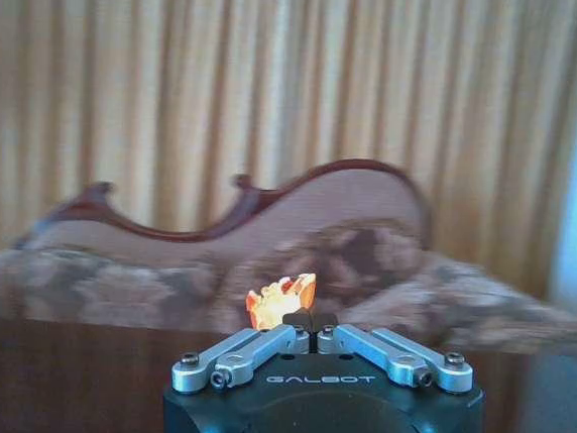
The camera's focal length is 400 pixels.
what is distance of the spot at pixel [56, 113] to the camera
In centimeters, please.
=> approximately 206.7cm
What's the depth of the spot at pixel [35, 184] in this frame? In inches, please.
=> approximately 83.0in
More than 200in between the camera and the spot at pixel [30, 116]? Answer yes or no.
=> no
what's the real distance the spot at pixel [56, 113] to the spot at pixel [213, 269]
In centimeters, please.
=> approximately 132.7cm
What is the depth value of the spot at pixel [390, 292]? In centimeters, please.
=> approximately 123.6cm
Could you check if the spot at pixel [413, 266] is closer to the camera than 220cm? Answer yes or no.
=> yes
